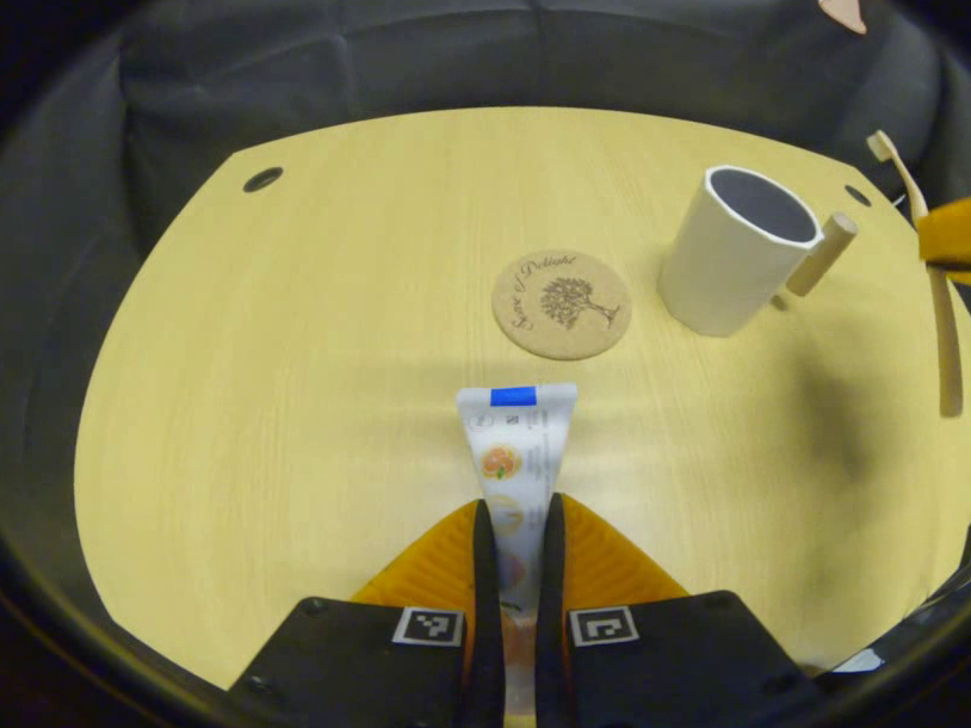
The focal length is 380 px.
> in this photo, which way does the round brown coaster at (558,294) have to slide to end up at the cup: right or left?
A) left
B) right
B
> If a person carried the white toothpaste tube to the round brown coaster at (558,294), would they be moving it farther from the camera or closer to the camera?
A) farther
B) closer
A
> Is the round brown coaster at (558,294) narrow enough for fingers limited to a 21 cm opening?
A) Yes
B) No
A
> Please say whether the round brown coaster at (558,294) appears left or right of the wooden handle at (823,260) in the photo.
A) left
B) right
A
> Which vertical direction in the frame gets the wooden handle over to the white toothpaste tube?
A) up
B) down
B
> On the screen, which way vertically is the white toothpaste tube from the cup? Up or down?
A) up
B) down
B
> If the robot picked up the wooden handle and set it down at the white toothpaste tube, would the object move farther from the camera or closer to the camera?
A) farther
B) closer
B
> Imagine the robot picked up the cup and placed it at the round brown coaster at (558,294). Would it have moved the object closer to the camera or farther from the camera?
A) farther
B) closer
A
